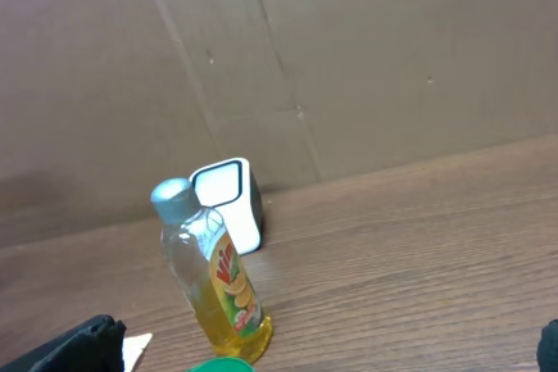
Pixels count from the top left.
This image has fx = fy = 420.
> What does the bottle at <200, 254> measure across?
Looks like 4.9 cm.
